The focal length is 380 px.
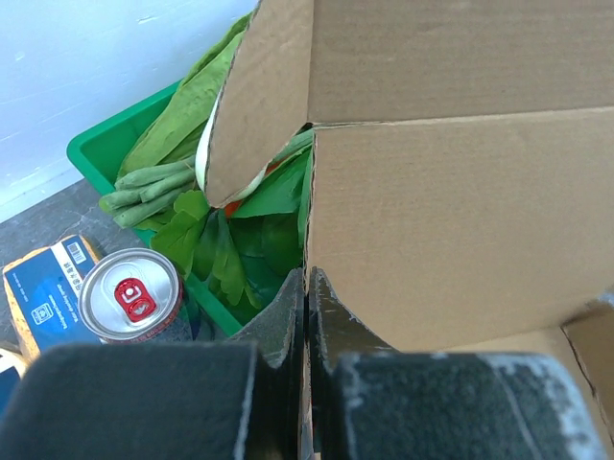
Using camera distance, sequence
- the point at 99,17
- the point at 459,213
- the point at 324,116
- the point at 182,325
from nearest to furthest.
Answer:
the point at 324,116 < the point at 459,213 < the point at 182,325 < the point at 99,17

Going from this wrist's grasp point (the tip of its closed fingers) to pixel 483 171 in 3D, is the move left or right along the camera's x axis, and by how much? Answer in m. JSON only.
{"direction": "right", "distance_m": 0.079}

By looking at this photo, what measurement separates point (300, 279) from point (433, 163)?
0.250 feet

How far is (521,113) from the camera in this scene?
0.480 feet

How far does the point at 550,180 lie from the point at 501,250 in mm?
58

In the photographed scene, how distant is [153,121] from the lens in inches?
14.33

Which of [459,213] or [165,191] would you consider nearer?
[459,213]

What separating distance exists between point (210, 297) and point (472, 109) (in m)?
0.213

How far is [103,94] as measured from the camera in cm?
36.9

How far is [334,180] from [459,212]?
76 millimetres

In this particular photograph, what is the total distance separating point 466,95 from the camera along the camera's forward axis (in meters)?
0.134

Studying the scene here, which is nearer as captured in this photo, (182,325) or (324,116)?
(324,116)

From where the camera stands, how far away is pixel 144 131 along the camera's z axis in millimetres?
361

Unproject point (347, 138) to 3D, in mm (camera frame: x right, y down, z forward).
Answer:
(13, -34, 137)

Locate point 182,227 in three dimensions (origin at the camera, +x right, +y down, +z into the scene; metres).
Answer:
(-0.087, -0.002, 0.250)

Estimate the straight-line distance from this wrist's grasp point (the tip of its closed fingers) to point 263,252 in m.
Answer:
0.206

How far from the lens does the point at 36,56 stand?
1.000 feet

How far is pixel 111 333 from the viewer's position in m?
0.192

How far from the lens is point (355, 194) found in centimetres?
16.3

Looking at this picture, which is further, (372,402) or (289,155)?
(289,155)

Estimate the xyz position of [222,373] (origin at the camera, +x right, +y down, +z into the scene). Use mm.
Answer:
(-8, 13, 33)

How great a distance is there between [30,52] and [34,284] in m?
0.186

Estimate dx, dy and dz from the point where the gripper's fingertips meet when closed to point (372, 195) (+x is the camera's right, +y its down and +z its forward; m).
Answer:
(0.029, -0.035, 0.018)

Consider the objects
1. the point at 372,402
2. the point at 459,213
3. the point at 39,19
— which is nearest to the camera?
the point at 372,402

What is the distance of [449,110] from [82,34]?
0.329 metres

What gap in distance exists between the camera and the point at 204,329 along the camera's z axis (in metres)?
0.276

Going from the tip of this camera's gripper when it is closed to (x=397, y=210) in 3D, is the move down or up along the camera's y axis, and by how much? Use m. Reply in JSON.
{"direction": "up", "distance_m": 0.029}
